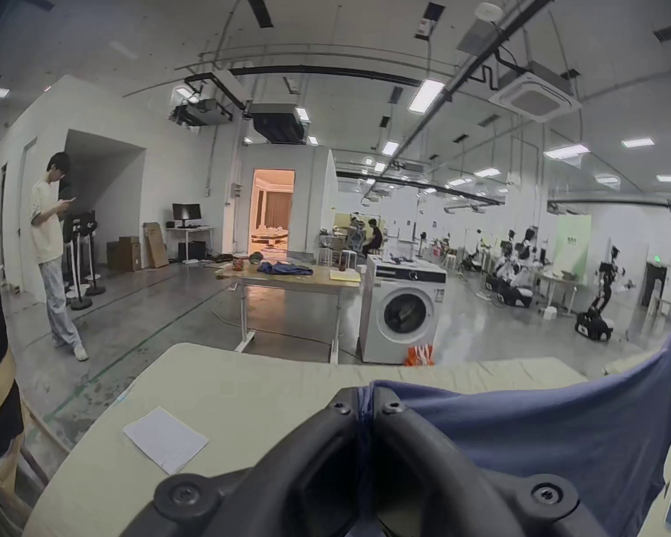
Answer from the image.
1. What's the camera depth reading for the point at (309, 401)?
About 75 cm.
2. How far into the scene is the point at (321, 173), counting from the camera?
654 cm, roughly.
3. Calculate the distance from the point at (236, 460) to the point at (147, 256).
Roughly 522 cm.
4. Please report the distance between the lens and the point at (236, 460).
Estimated at 47 cm.
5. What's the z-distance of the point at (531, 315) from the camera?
Roughly 362 cm from the viewpoint.
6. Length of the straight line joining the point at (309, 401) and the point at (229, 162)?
It comes to 638 cm.
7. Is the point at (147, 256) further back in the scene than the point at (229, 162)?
nope
